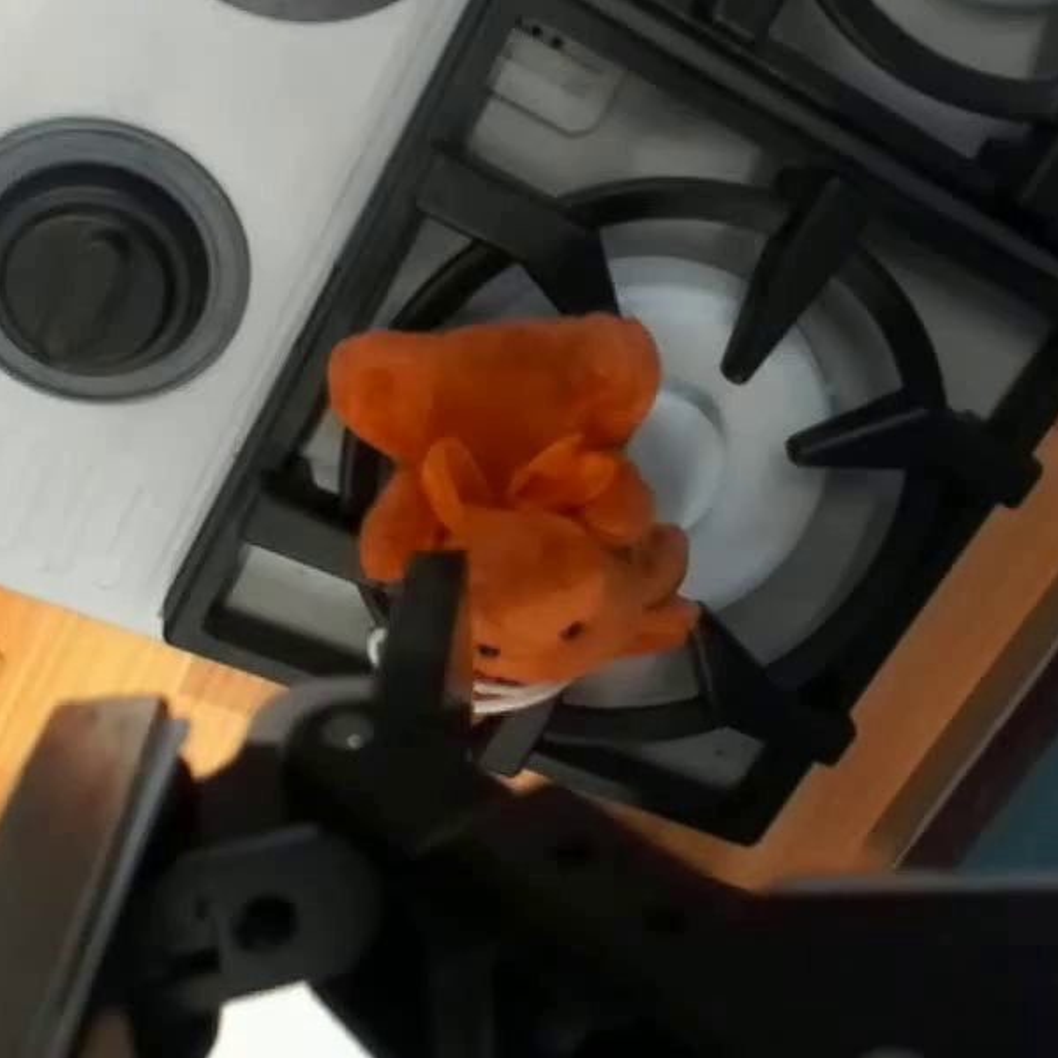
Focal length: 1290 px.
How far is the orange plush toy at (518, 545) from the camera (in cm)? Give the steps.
Real size ≈ 5.9 cm
Edge pixels: (486, 325), (541, 693)
Size in the image = √((541 − 486)² + (693 − 325)²) = 372 px
Distance from the camera = focal length × real size ÷ size in the image = 1290 × 5.9 ÷ 372 = 20.5 cm
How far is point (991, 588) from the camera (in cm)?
28.1
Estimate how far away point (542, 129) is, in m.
0.211
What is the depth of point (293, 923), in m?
0.114
